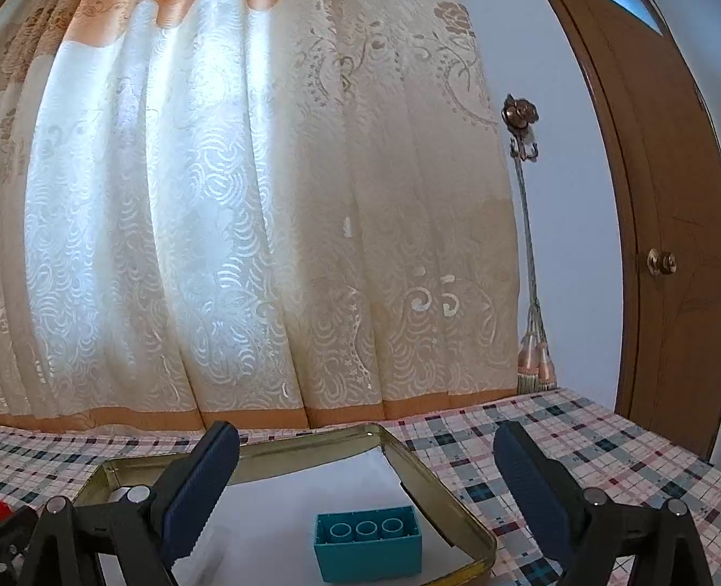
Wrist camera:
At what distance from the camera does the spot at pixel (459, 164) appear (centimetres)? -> The depth is 38.9 centimetres.
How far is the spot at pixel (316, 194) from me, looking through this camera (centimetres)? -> Maybe 38.8 centimetres.
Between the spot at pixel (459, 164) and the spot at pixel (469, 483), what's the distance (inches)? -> Around 14.3 inches.
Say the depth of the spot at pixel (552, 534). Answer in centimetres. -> Its depth is about 5.5 centimetres.
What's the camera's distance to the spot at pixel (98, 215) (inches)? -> I'd estimate 14.5 inches.
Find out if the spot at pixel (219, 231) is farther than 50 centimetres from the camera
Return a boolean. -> false
